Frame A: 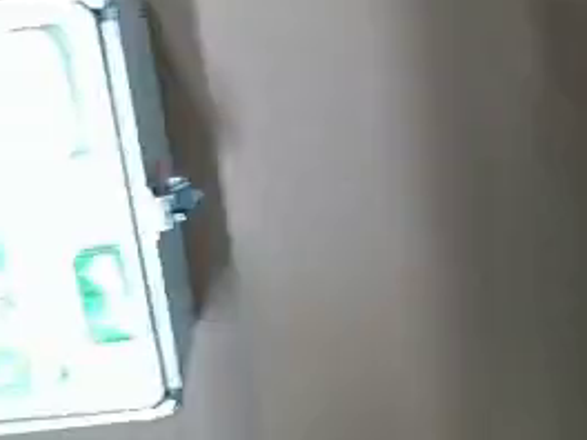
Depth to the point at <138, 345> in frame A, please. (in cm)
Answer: 51.6 cm
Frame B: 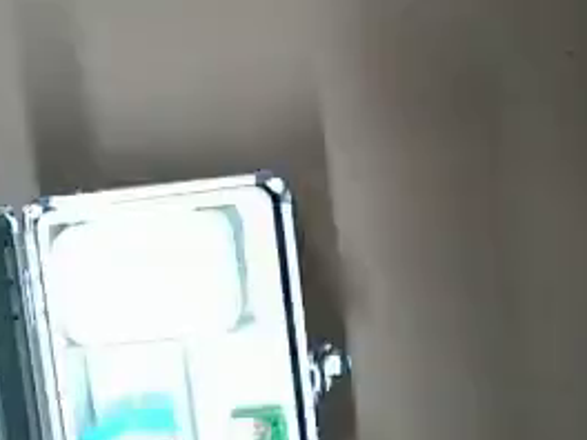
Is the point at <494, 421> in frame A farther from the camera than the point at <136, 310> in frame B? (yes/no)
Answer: yes
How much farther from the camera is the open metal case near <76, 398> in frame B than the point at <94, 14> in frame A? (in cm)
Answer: 9.5 cm
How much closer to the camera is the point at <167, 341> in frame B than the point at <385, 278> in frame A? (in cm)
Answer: 8.4 cm
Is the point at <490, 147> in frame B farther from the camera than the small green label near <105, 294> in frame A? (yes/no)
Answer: yes
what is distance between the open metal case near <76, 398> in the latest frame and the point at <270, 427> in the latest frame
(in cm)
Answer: 12.4 cm
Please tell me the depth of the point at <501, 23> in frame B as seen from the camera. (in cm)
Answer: 62.7 cm
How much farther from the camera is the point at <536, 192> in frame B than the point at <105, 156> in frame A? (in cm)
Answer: 15.9 cm
